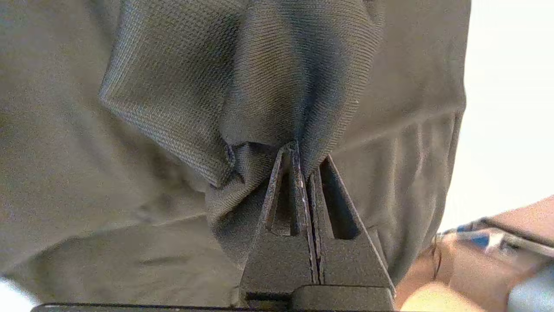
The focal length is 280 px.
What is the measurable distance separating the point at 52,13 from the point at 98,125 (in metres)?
0.085

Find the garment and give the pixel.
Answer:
(173, 108)

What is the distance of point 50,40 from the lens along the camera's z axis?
20.7 cm

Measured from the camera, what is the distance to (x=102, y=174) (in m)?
0.245

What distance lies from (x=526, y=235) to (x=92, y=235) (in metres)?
1.375

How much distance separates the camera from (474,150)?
16.97 inches

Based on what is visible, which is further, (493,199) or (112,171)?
(493,199)

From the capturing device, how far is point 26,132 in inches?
8.59

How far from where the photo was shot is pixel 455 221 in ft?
1.629

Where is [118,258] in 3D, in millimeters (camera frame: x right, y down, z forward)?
(-153, 96, 272)

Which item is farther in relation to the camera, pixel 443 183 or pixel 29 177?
pixel 443 183

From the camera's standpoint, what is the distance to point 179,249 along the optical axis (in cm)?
29.4

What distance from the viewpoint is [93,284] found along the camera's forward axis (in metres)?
0.267

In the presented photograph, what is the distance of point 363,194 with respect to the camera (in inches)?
14.31

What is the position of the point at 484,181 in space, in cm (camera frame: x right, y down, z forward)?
(36.4, 3.8, 48.2)

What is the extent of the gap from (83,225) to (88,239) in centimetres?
1.9

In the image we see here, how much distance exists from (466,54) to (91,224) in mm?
442
